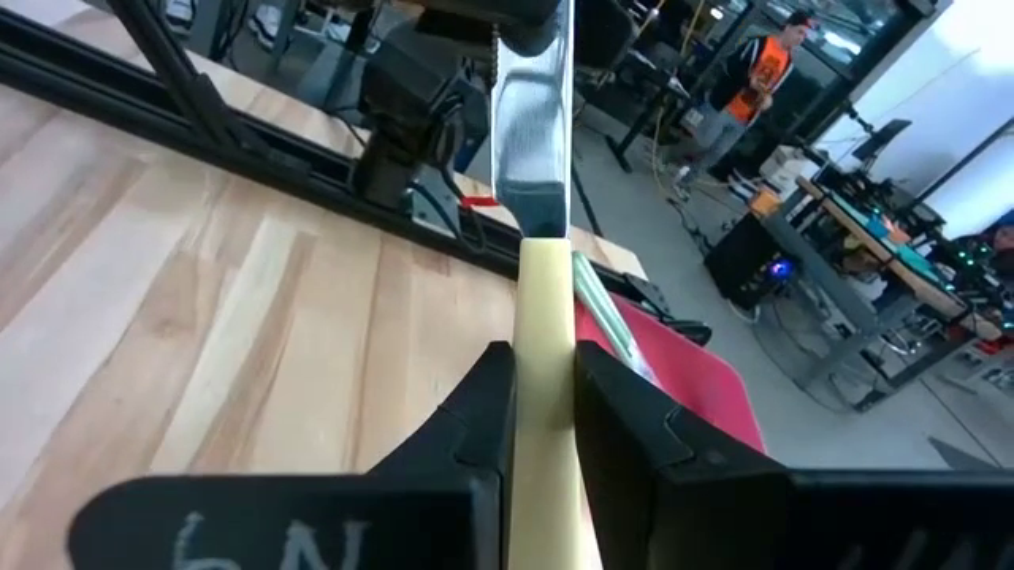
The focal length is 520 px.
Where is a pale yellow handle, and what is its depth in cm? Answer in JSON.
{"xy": [547, 474], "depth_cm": 9.5}
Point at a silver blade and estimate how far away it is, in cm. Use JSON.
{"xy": [533, 92], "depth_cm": 10.0}
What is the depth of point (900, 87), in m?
4.256
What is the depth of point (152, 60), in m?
0.376
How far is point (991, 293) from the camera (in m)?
2.628
